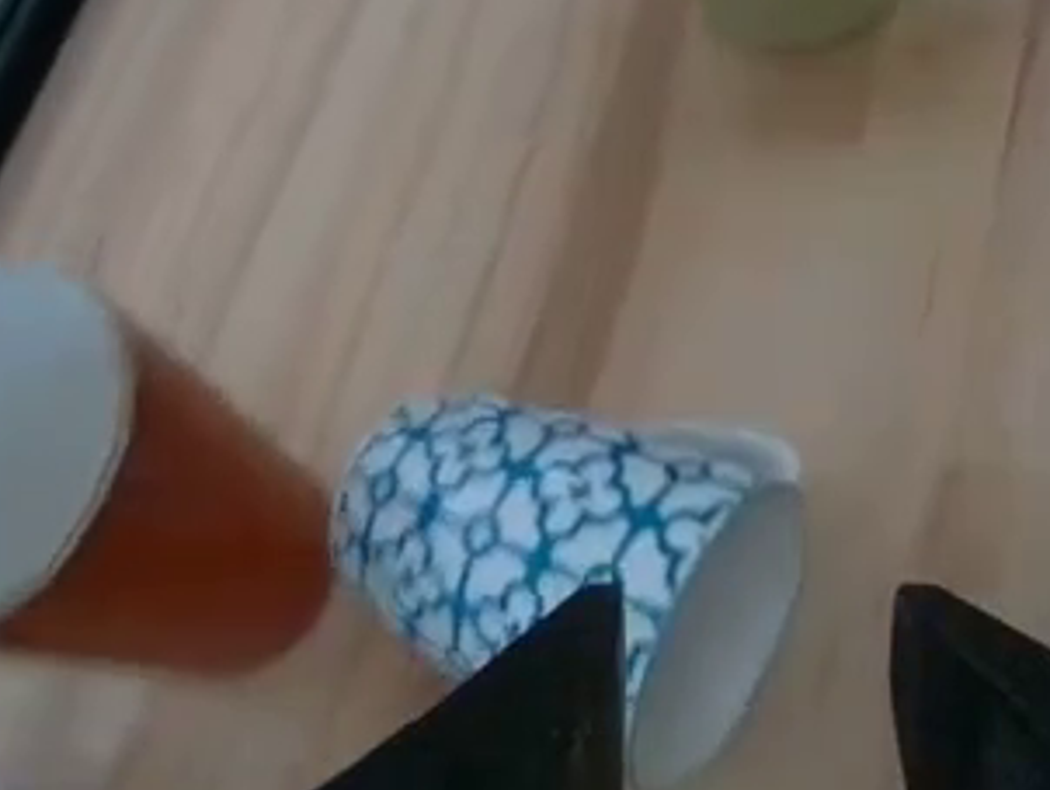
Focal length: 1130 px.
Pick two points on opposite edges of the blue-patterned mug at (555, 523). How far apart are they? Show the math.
Real size ≈ 12.2 cm
Edge pixels: (382, 422), (772, 651)
Size in the image = √((772 − 382)² + (651 − 422)²) = 452 px
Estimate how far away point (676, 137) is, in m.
0.391
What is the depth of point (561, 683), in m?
0.083
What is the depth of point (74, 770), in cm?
35.4
